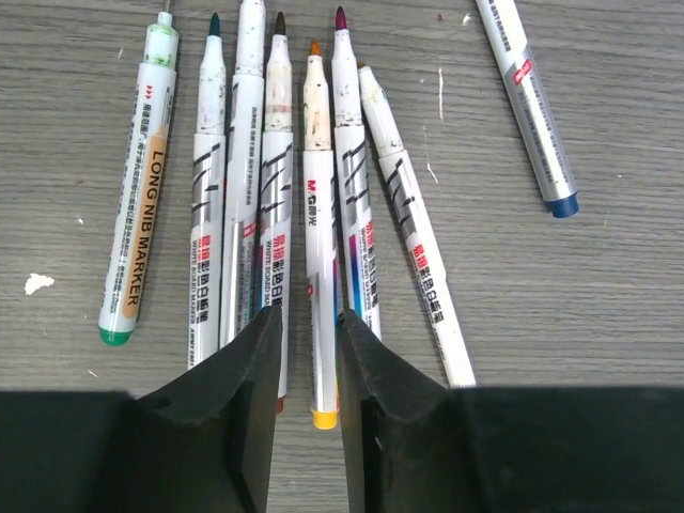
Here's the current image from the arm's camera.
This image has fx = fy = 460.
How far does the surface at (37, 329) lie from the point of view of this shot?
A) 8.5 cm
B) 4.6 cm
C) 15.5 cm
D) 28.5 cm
C

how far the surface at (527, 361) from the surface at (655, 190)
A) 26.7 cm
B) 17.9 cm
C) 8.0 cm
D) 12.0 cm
C

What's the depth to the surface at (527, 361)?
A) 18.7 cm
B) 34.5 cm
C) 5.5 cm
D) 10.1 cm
A

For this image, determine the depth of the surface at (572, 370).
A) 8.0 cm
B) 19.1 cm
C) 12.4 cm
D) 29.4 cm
B

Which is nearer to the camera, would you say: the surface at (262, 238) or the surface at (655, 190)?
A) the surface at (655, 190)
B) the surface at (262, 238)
B

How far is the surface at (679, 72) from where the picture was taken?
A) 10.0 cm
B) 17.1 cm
B

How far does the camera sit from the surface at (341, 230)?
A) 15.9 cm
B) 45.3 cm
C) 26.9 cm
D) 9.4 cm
A

